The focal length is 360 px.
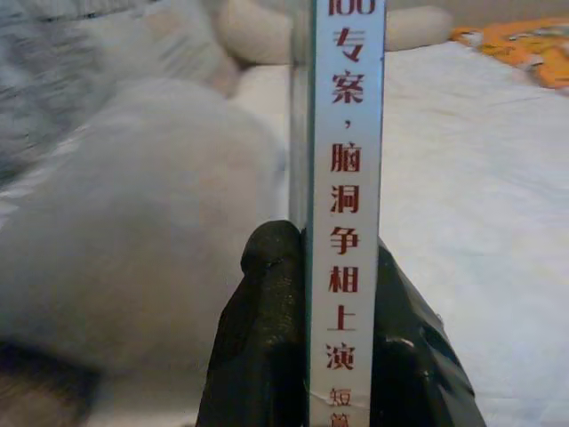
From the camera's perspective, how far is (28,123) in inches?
13.03

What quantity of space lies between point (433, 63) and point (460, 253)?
0.739m

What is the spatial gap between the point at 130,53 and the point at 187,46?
0.840 ft

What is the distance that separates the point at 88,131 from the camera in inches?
11.48

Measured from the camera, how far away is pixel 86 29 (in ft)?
1.493

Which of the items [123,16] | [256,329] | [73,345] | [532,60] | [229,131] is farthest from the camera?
[532,60]

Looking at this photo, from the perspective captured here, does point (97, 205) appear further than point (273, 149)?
No

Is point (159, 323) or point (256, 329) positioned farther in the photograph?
point (159, 323)

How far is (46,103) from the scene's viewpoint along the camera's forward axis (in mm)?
358

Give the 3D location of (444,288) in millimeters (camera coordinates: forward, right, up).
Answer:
(339, 146, -69)

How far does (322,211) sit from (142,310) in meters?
0.191

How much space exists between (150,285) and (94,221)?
0.055 metres

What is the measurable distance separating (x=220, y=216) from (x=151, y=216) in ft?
0.184

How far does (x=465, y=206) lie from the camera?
44.1 centimetres

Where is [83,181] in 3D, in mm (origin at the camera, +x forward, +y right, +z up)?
(246, -140, 23)

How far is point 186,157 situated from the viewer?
29.9 cm

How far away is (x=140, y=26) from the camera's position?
0.595 m

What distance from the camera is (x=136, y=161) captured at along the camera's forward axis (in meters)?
0.272

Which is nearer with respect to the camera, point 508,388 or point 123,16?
point 508,388

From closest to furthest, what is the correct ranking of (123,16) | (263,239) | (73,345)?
(263,239) → (73,345) → (123,16)

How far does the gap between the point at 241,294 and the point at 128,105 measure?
0.327 metres

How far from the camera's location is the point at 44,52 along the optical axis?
0.373 meters

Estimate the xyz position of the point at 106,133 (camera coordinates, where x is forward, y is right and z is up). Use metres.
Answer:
(0.287, -0.145, 0.065)
